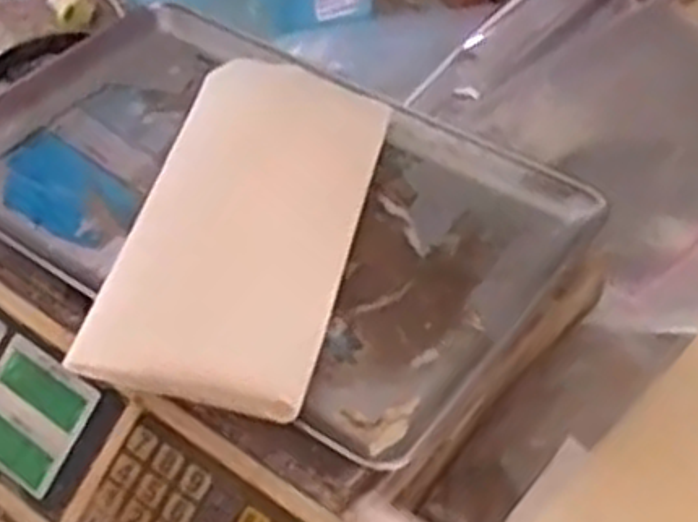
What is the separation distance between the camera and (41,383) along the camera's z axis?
57.3 centimetres

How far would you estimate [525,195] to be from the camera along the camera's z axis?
0.639 metres

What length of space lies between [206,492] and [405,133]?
25.5cm

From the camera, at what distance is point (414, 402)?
1.737 feet

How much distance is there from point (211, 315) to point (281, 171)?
0.120m

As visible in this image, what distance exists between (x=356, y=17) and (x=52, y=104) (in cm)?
27.4

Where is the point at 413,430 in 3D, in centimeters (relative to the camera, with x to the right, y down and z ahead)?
(2.8, 7.7, 51.4)

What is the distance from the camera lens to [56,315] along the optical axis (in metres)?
0.574

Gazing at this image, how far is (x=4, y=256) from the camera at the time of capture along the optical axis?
595 millimetres

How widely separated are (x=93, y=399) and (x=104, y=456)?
3.0 cm

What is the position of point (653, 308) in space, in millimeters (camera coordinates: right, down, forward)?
(183, 29, 700)

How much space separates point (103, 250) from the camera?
0.585 meters

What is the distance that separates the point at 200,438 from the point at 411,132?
0.237 metres

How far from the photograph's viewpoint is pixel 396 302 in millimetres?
579

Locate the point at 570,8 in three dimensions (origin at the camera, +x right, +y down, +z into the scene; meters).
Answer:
(0.173, -0.199, 0.901)

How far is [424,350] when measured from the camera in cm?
55.7

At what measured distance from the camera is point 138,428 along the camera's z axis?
1.783 feet

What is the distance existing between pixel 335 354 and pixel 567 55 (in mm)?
428
